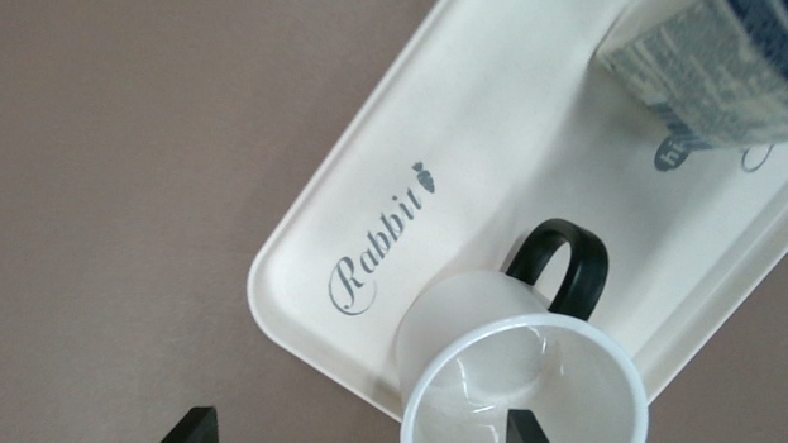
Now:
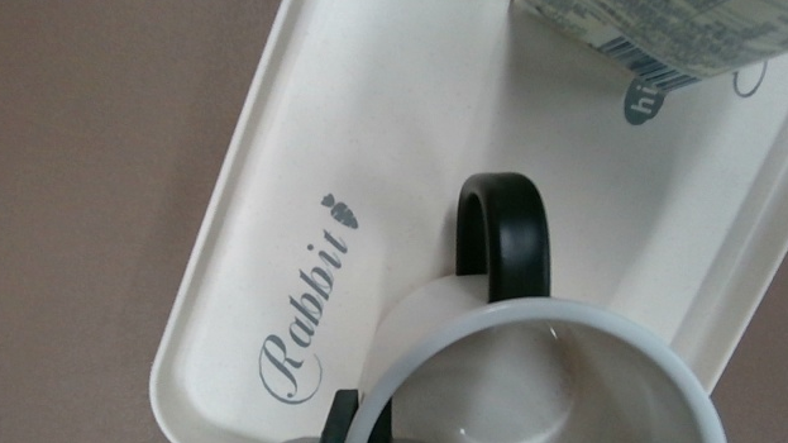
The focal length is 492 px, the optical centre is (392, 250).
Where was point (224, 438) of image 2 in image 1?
[289, 326]
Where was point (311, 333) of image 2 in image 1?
[376, 263]
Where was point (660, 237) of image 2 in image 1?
[656, 261]
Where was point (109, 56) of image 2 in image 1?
[289, 17]
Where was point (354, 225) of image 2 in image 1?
[431, 190]
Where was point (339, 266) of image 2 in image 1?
[412, 218]
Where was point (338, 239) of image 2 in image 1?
[416, 198]
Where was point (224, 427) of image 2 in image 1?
[291, 318]
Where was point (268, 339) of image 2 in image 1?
[343, 259]
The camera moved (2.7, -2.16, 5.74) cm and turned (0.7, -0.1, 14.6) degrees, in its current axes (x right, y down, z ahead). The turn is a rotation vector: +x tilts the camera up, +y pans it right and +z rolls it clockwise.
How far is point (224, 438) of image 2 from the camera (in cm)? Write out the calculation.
Same point in image 1: (289, 326)
Lens distortion: small
Without the rotation = (289, 326) rotated by (-0.7, 0.1, -14.6) degrees = (313, 356)
Shift in x = 313 − 224 = 89 px
Pixels from centre = 313 − 392 = -79 px
Depth = (focal length × move right − pixels from centre × move ahead) / shift = (492 × 2.7 − (-79) × 5.74) / 89 = (1328.4 − (-453.46)) / 89 = 1781.86 / 89 = 20.0 cm
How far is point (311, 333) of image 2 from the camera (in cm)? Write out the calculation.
Same point in image 1: (376, 263)
Lens distortion: small
Without the rotation = (376, 263) rotated by (-0.7, 0.1, -14.6) degrees = (381, 272)
Shift in x = 381 − 311 = 70 px
Pixels from centre = 381 − 392 = -11 px
Depth = (focal length × move right − pixels from centre × move ahead) / shift = (492 × 2.7 − (-11) × 5.74) / 70 = (1328.4 − (-63.14)) / 70 = 1391.54 / 70 = 19.9 cm
